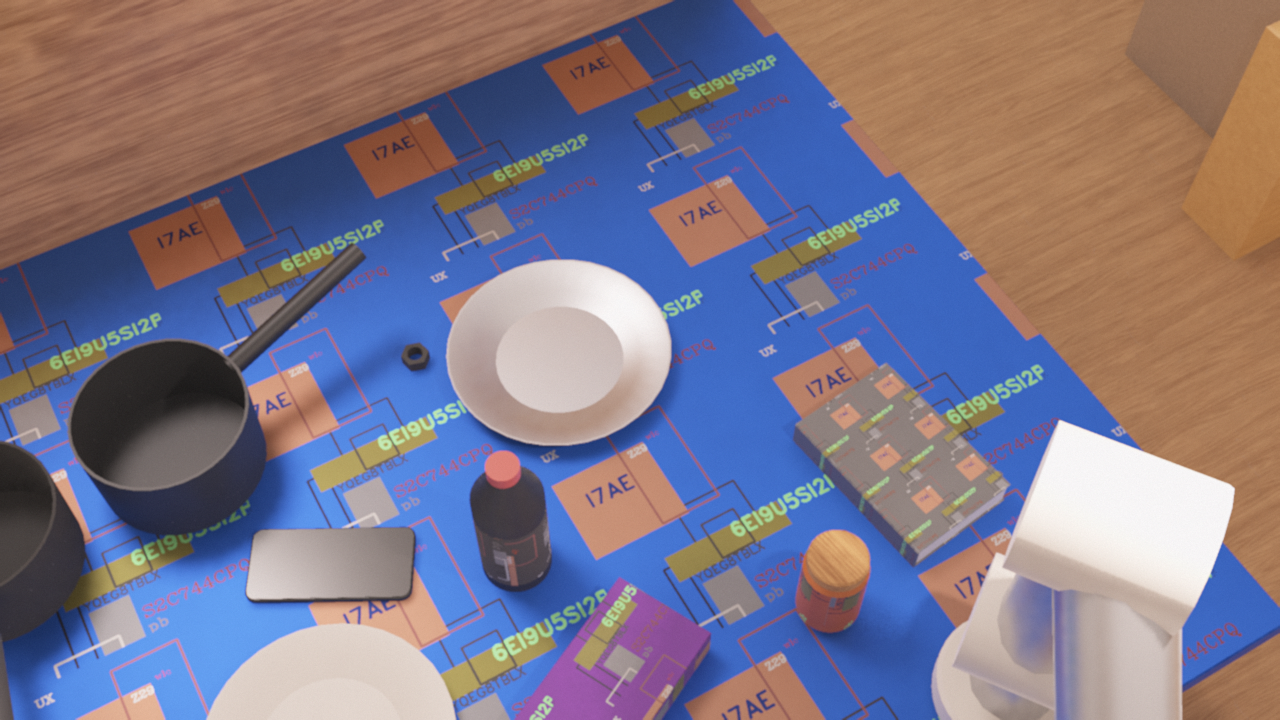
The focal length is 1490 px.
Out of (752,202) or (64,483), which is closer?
(64,483)

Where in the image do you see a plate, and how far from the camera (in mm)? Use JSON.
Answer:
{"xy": [558, 352], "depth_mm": 1566}

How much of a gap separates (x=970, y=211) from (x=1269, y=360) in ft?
1.731

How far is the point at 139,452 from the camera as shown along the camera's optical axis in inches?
59.02

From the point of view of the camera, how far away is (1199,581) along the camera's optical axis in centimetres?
89.8

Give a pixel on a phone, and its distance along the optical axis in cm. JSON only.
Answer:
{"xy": [331, 565], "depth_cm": 142.5}

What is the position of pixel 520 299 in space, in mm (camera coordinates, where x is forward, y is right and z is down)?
(1597, -128, -65)

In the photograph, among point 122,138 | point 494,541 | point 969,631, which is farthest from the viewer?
point 122,138

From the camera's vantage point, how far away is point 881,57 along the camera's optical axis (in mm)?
2716

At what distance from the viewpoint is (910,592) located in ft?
4.651

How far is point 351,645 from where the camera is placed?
1375mm

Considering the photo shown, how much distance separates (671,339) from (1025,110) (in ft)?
4.314

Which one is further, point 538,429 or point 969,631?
point 538,429

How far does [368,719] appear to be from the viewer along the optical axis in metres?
1.345

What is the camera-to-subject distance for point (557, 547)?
1444 mm

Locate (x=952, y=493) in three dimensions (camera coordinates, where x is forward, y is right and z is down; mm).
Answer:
(1441, 302, 129)

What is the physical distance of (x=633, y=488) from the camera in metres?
1.480

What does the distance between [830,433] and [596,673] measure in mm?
340

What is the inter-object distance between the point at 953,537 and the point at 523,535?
0.426 m
